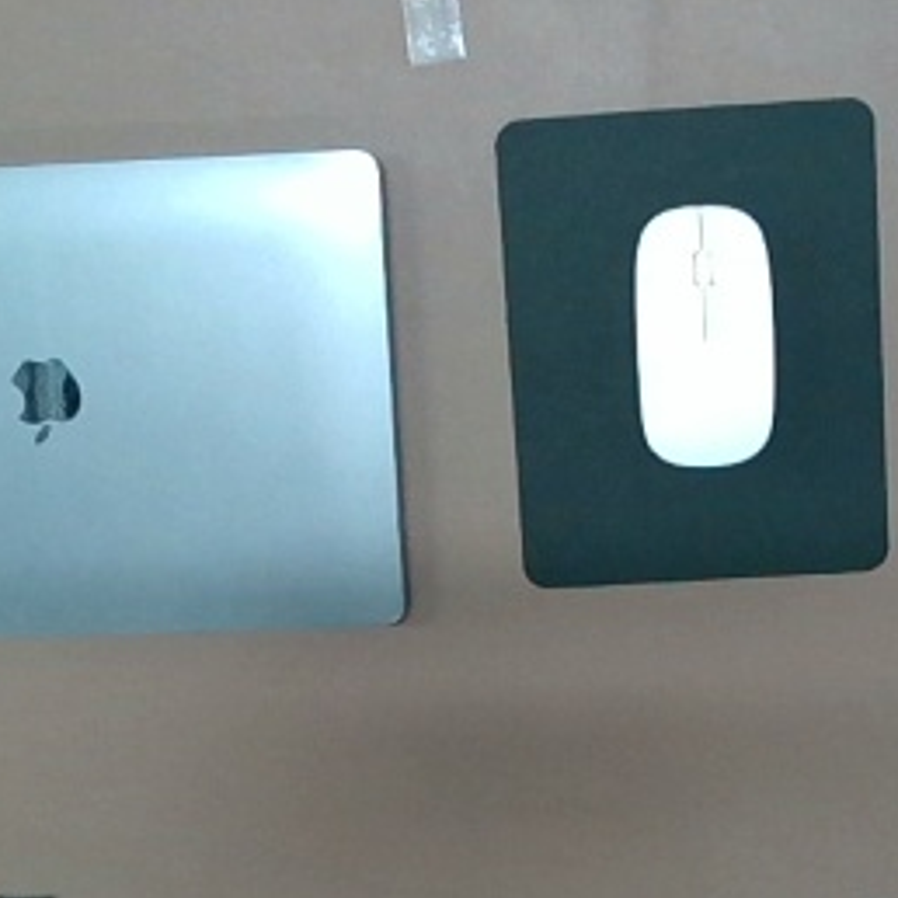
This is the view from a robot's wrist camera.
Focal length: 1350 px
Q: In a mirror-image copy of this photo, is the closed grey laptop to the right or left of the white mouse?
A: Right.
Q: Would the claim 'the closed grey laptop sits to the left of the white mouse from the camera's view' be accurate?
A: Yes.
